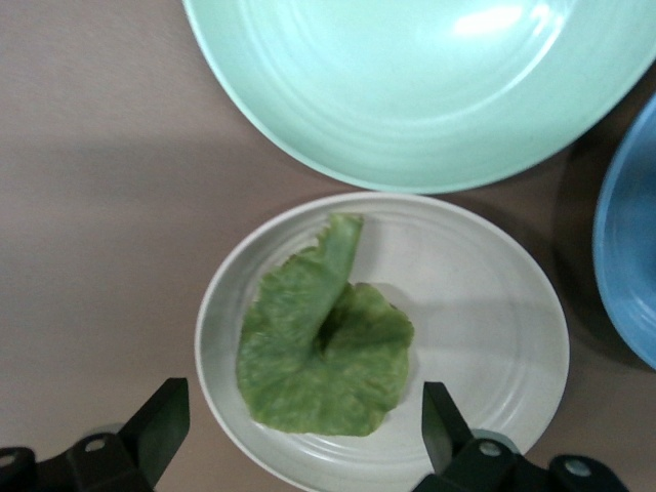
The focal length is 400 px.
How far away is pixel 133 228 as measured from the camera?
22.5cm

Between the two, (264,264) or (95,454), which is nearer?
(95,454)

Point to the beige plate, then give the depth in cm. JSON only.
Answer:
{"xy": [492, 328], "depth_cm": 21.7}

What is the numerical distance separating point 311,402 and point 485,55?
206 mm

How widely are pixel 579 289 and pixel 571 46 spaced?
12.0 centimetres

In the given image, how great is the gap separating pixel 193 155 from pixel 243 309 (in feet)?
0.288

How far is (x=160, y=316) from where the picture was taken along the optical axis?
0.243 meters

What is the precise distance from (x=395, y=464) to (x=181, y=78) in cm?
25.5

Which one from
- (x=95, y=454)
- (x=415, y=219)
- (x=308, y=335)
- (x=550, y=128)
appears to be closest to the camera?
(x=95, y=454)

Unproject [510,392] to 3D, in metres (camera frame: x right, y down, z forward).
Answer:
(0.102, 0.081, 0.225)

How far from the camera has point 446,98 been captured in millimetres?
181

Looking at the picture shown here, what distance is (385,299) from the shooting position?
0.696ft

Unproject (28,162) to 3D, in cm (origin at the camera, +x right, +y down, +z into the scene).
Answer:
(-16.7, -4.9, 21.8)

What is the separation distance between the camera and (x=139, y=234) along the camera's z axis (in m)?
0.226

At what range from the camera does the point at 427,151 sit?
0.186 meters

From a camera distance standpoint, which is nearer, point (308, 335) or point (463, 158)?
point (463, 158)

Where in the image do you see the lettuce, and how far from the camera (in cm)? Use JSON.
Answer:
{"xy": [323, 354], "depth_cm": 22.6}

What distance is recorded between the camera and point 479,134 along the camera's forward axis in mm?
182

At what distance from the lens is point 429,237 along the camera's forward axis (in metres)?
0.203
